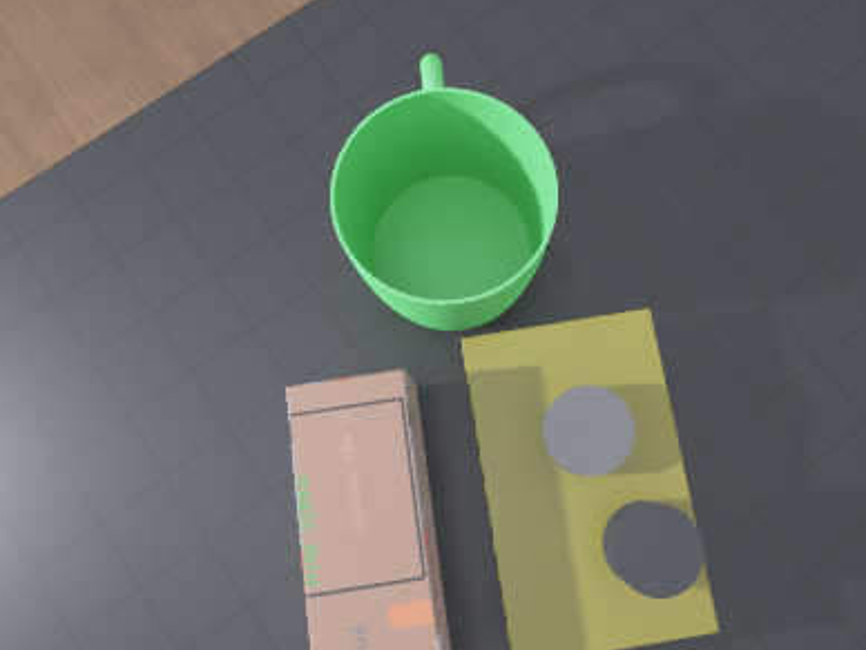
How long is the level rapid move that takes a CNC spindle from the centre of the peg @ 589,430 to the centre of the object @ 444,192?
about 12 centimetres
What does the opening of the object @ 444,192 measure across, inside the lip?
about 9 centimetres
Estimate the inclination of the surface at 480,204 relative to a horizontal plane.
about 0 deg
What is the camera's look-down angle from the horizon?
about 79 deg
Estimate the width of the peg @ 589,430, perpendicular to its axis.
about 4 centimetres
